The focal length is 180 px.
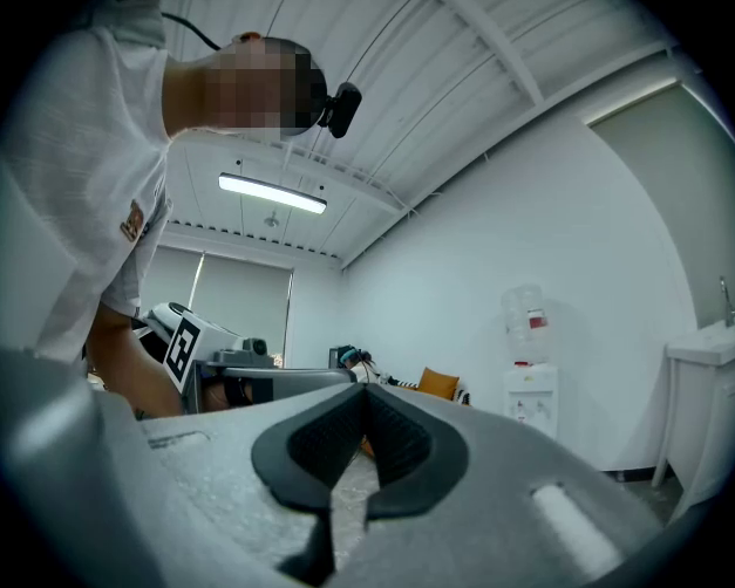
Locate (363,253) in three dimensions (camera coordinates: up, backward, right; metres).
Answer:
(0.742, -3.192, -0.064)

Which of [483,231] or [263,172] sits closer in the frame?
[483,231]

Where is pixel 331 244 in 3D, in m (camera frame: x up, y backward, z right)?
(0.950, -3.266, -0.692)

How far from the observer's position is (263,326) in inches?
113.13

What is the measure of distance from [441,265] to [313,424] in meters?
1.874

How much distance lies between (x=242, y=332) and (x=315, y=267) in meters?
1.875

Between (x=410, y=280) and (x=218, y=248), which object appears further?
(x=218, y=248)

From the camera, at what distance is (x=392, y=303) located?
7.539ft

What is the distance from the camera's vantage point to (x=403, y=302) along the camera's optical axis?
2117 millimetres

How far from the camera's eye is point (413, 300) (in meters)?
1.991

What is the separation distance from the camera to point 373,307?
2644 mm

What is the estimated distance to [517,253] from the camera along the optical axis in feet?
3.589

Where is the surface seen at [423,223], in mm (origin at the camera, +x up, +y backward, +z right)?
(869, -2025, 687)

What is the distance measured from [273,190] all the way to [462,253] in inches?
77.79

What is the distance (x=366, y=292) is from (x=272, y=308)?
69.65 inches

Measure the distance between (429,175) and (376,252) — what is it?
1394mm

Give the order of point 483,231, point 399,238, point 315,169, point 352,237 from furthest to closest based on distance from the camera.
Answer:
1. point 352,237
2. point 399,238
3. point 315,169
4. point 483,231

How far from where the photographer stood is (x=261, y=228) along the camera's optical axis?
8.883 feet

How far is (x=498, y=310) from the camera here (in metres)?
1.173

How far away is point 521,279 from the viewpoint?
1059mm

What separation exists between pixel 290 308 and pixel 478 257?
3.023 metres

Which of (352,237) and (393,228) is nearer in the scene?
(393,228)

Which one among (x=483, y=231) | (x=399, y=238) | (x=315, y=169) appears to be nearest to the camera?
(x=483, y=231)
